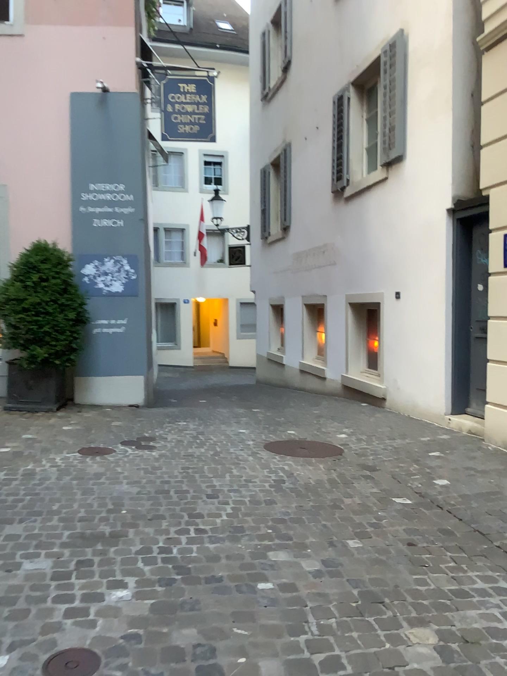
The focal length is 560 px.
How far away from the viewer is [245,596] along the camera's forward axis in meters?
2.31

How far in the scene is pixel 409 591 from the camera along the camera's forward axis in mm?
2420

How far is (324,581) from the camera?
2477 millimetres

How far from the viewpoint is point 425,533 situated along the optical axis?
304 centimetres

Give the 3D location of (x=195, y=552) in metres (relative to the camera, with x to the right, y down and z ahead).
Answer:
(-0.28, 1.07, 2.70)

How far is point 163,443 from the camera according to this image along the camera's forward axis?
4.91 m

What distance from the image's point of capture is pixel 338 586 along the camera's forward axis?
2.44 meters

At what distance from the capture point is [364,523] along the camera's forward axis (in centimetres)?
315

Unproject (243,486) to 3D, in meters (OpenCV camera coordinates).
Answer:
(-0.06, 1.04, 3.75)

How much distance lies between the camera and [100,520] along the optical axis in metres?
3.02

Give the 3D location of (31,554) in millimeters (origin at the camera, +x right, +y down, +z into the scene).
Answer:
(-1027, 1042, 2602)

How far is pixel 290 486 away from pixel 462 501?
1097mm

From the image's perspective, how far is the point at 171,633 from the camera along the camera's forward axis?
2.03 m

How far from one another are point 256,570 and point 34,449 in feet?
8.70
